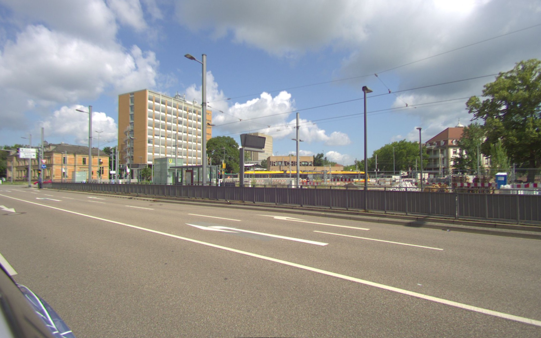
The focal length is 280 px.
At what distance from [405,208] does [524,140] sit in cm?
5056

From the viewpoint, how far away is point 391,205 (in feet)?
32.2

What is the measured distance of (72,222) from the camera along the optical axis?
890cm

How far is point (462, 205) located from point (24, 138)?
208 feet

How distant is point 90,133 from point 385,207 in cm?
3127

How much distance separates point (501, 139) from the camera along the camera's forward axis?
4611cm

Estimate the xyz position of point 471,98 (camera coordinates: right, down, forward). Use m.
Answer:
(38.10, -12.63, 52.14)

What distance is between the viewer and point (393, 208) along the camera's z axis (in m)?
9.80

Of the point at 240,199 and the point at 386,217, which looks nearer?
the point at 386,217

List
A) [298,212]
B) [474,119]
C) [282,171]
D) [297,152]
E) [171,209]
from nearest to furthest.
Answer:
[298,212] < [171,209] < [297,152] < [474,119] < [282,171]

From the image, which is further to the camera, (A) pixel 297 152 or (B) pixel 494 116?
(B) pixel 494 116

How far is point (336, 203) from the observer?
36.7 ft

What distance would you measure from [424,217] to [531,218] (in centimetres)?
253

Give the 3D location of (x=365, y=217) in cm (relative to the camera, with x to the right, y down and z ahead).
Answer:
(347, 169, 982)

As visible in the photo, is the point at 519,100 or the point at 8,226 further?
the point at 519,100

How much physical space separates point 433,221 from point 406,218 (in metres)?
0.77

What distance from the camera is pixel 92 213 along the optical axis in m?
11.1

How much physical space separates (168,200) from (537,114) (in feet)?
189

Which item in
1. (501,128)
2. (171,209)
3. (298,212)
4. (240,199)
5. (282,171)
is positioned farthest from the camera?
(282,171)

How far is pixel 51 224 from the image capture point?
8402mm

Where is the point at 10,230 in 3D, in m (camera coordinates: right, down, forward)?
(-6.99, 1.67, 7.69)

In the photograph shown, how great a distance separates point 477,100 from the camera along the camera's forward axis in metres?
51.1

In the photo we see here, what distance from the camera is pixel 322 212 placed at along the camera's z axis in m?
11.0
